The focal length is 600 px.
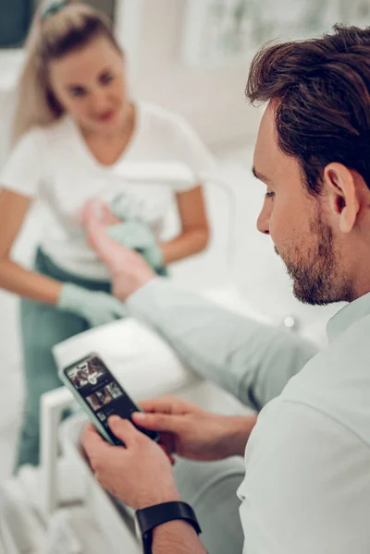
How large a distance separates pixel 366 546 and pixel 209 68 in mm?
2305

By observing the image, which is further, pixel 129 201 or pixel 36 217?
pixel 36 217

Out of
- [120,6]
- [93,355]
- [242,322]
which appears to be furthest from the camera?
[120,6]

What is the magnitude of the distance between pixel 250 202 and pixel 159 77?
65 cm

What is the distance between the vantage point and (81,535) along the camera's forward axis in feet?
3.03

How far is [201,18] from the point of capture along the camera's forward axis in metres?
2.29

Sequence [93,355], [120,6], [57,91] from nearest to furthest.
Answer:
[93,355], [57,91], [120,6]

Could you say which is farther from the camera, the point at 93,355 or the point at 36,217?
the point at 36,217

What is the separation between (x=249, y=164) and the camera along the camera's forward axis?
2.77 meters

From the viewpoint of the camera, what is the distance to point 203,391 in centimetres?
113

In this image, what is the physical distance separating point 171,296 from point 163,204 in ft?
1.22

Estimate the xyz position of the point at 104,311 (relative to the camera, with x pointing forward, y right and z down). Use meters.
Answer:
(1.35, -0.18, 0.08)

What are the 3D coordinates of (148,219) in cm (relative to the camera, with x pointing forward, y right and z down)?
(144, -9, -14)

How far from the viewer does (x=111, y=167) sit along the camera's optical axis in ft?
4.63

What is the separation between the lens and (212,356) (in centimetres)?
104

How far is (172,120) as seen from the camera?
1433 mm

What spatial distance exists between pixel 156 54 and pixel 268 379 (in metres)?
1.71

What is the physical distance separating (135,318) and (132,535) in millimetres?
453

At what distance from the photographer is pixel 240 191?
2.65 meters

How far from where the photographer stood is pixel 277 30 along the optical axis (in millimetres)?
2568

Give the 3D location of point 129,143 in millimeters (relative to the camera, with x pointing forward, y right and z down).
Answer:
(1416, -132, -316)

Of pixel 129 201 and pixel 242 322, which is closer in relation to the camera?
pixel 242 322

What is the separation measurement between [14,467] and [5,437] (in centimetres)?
13
